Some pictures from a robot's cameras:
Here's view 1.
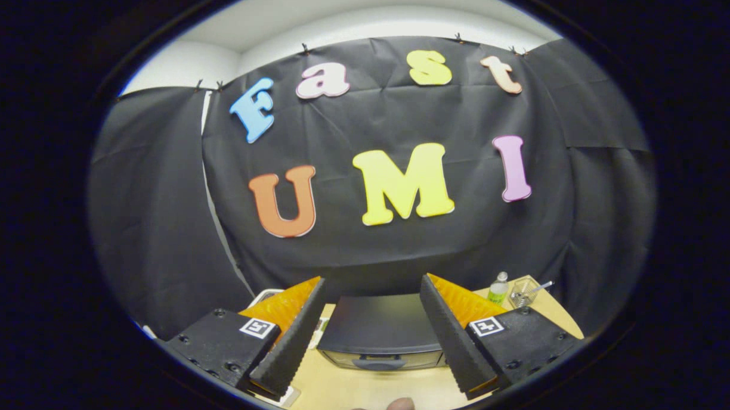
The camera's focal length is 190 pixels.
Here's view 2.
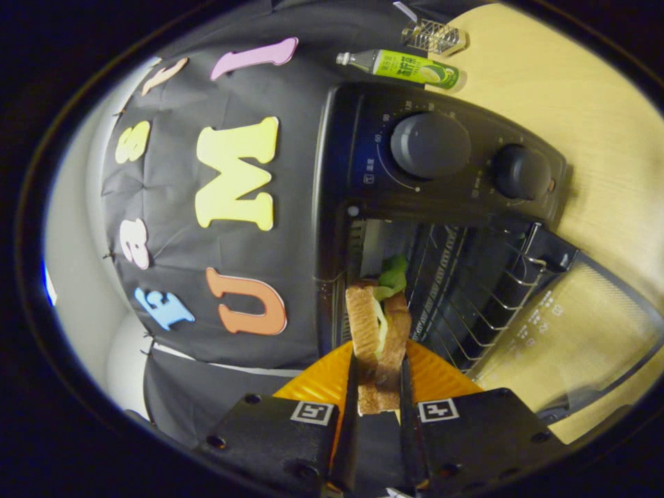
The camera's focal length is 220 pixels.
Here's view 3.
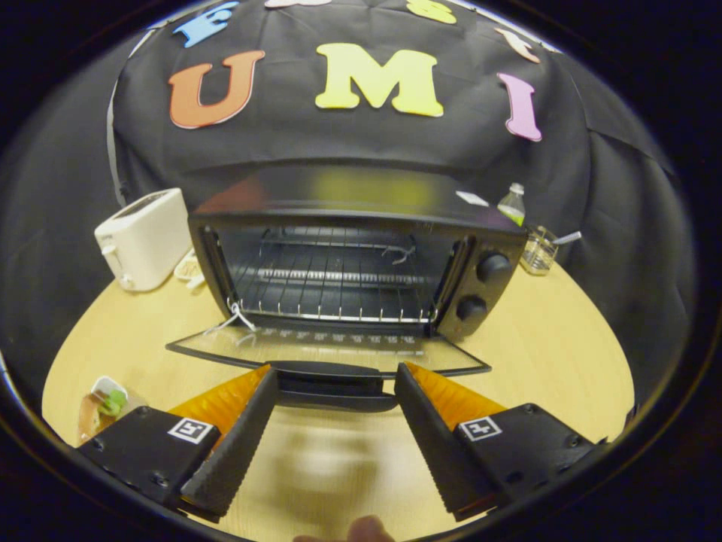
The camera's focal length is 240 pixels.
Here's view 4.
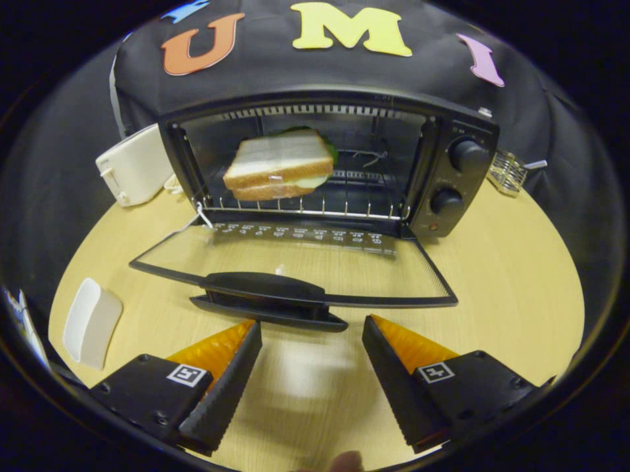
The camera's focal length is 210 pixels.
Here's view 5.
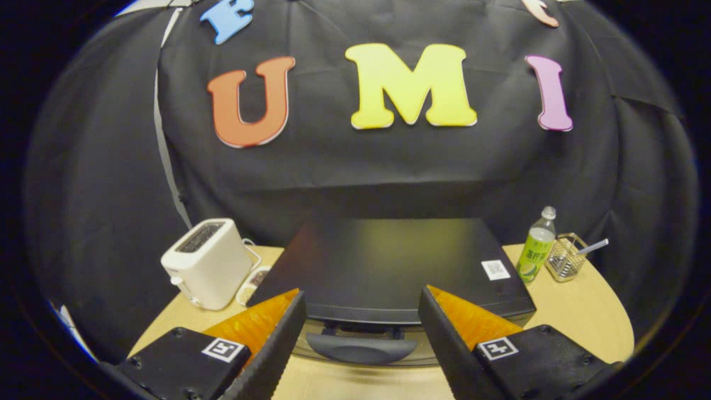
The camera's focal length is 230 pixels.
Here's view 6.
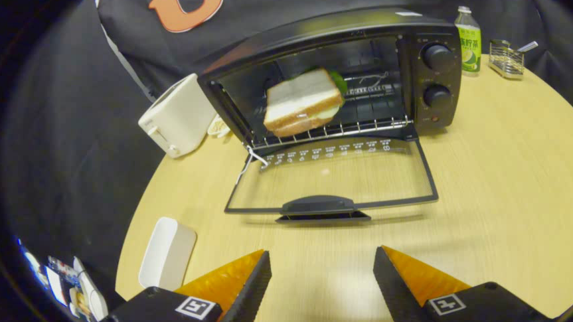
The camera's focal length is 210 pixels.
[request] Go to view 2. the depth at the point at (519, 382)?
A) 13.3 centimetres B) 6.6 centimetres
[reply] A
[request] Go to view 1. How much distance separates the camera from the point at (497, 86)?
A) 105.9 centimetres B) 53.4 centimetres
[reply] B
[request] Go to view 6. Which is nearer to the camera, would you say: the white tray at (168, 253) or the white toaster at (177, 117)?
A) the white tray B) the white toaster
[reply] A
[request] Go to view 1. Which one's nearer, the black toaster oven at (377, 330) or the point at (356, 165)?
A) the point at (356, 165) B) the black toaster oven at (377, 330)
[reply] B
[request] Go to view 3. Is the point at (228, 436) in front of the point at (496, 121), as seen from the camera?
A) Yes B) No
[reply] A
